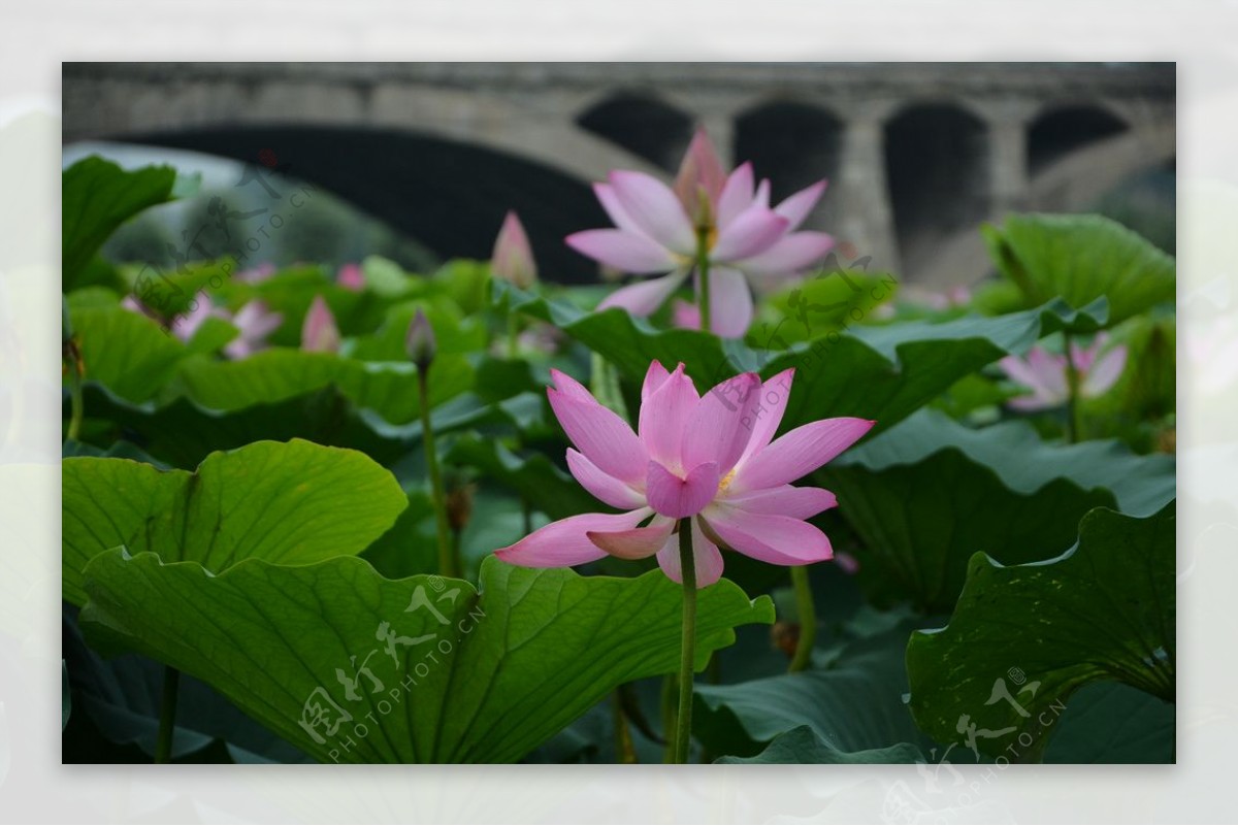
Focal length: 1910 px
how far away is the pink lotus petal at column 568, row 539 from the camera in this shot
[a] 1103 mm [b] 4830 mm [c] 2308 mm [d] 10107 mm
a

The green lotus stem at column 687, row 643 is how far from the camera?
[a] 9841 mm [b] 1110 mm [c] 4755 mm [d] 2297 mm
b

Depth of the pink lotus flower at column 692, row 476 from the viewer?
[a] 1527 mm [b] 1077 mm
b

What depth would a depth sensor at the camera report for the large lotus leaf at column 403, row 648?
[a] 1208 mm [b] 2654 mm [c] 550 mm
a

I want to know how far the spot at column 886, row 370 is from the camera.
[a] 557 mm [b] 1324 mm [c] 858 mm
b

